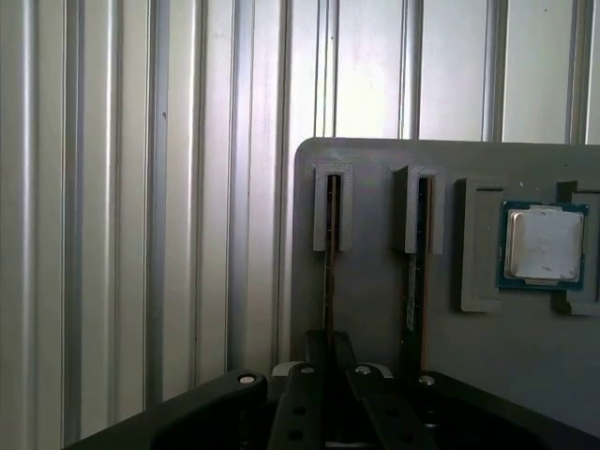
From the viewpoint of this photo, the grey parts tray at <369, 291> is 16.9 centimetres away.
The Euclidean distance from point <16, 271> to the ram at <330, 253> measures 15.1 centimetres.
The ram at <330, 253> has a depth from the camera of 15.9 centimetres.
Along the camera's viewing axis, the processor chip at <544, 246> is 15.4 centimetres out.
